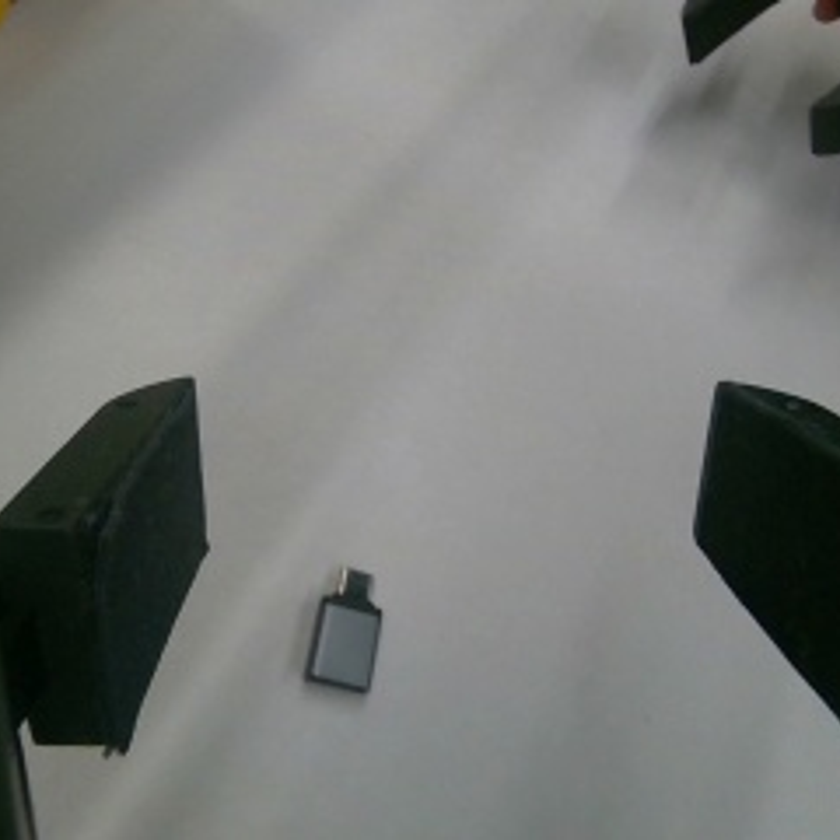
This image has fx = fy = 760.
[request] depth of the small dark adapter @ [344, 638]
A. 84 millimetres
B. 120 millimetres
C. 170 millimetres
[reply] C
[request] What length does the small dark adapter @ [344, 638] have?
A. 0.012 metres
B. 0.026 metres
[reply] B
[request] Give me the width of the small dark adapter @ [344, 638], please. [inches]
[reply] 0.6 inches
